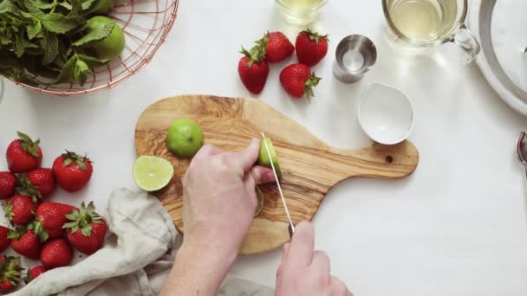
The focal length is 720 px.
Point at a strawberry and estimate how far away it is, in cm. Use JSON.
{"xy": [254, 67], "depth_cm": 76.6}
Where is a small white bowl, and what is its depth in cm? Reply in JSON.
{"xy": [386, 113], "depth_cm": 78.1}
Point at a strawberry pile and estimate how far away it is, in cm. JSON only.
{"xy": [279, 53], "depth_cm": 77.6}
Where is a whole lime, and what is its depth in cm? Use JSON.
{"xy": [107, 42], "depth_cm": 74.2}
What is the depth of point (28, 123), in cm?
78.6
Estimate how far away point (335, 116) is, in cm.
79.4
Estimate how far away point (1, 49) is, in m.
0.709
